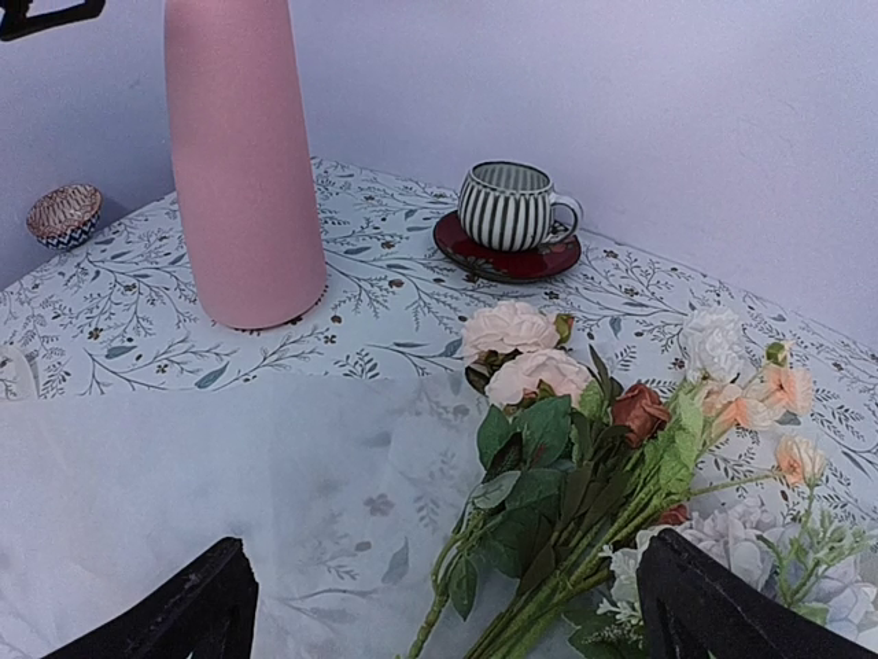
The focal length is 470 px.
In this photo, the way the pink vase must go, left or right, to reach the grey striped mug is right.
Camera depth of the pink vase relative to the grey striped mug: closer.
